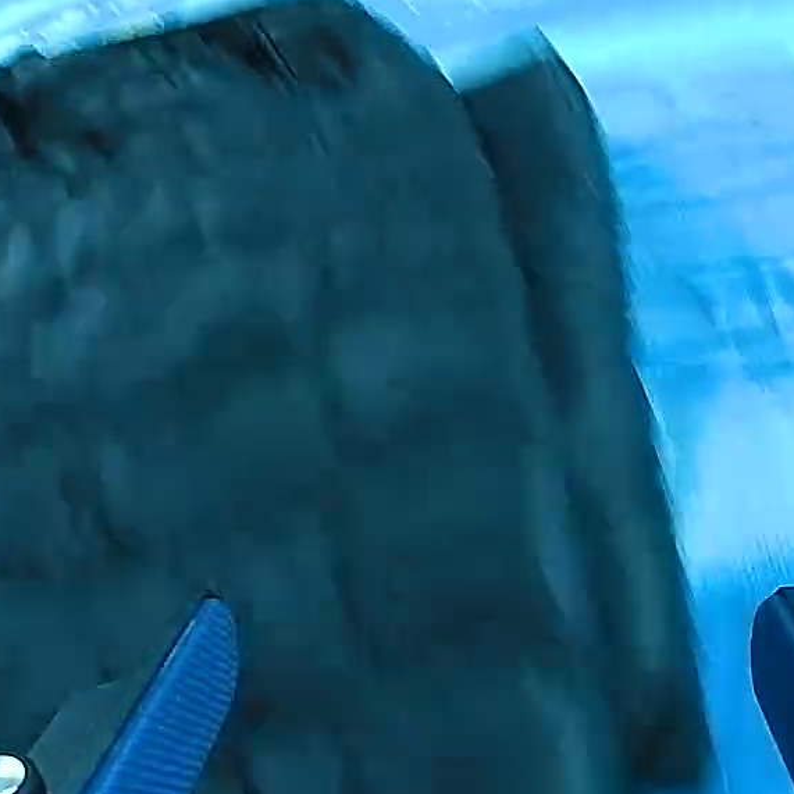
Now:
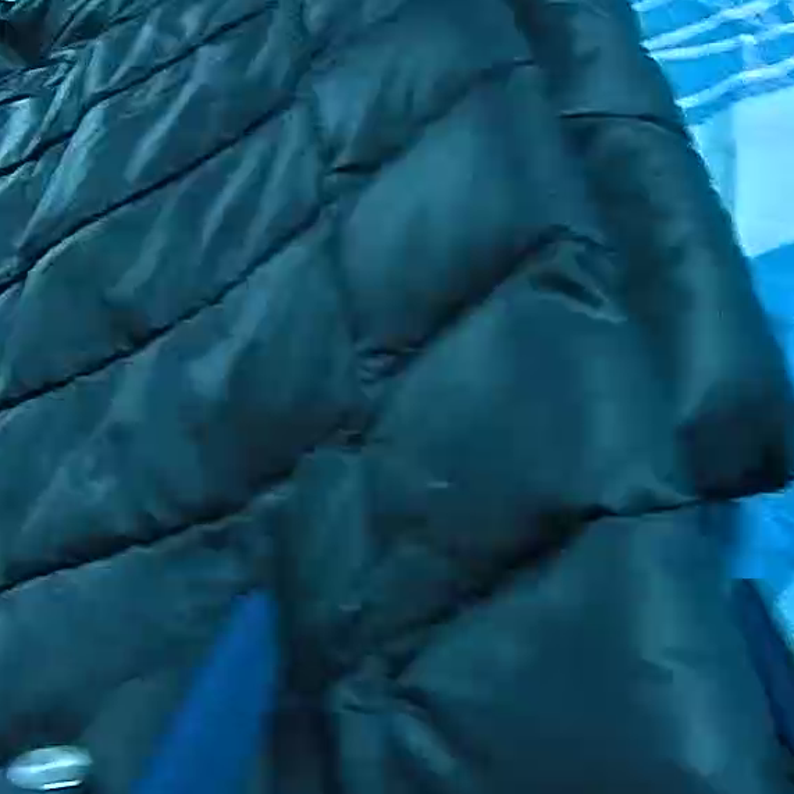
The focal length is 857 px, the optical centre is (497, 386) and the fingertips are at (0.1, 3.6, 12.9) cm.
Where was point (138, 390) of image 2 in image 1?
[125, 607]
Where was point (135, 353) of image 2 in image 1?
[125, 569]
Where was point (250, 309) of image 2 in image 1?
[246, 570]
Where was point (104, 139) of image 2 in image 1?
[104, 319]
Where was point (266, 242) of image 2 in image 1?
[267, 504]
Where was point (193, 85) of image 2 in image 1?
[201, 286]
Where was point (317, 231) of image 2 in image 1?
[319, 510]
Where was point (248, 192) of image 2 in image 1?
[250, 438]
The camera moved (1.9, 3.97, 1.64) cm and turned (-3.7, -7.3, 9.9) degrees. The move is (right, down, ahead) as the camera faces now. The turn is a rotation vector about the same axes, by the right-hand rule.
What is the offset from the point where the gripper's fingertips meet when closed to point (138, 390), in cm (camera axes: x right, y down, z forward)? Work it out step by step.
Same point in image 1: (125, 607)
Lens distortion: too large to triangulate
Depth by eye ≈ 14.0 cm
Right of the camera ≈ -6.3 cm
Down from the camera ≈ 0.1 cm
Offset = (right, down, depth) - fingertips = (-6.3, 0.1, 14.0) - (0.1, 3.6, 12.9) = (-6.4, -3.5, 1.1) cm
Is that point where the fingertips would close? no
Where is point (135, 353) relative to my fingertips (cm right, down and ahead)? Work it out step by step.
Same point in image 1: (125, 569)
Lens distortion: too large to triangulate
Depth by eye ≈ 14.7 cm
Right of the camera ≈ -6.6 cm
Down from the camera ≈ -0.6 cm
Offset = (right, down, depth) - fingertips = (-6.6, -0.6, 14.7) - (0.1, 3.6, 12.9) = (-6.7, -4.2, 1.8) cm
Is that point where the fingertips would close? no
